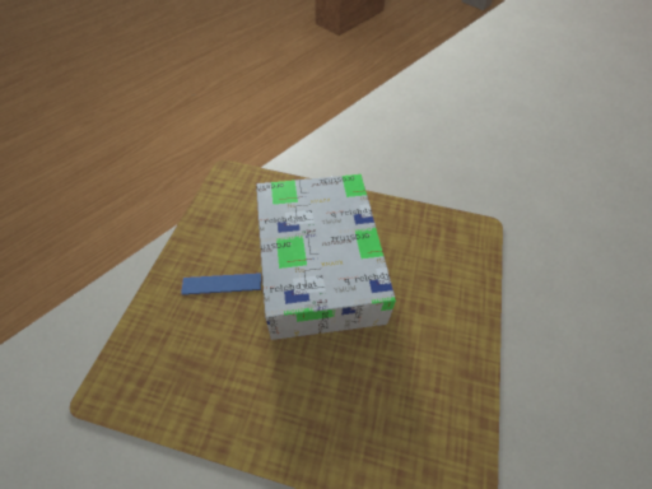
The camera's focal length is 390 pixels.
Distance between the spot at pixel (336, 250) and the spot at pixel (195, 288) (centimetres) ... 16.0
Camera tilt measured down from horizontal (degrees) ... 56
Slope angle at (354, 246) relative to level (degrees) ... 0
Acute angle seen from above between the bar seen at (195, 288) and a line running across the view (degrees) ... 5
